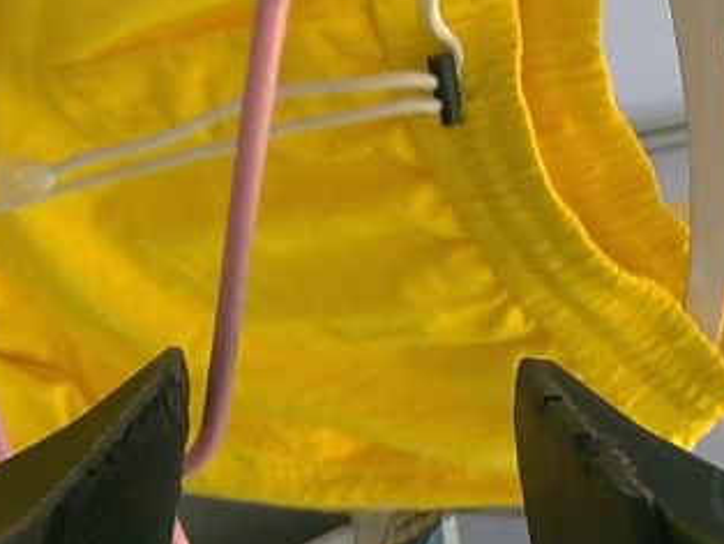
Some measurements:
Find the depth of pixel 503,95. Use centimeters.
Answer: 28.5 centimeters.
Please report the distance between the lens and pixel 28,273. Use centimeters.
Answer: 44.9 centimeters.
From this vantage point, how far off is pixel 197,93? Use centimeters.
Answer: 34.7 centimeters.
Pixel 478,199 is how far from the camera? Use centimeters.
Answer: 31.5 centimeters.
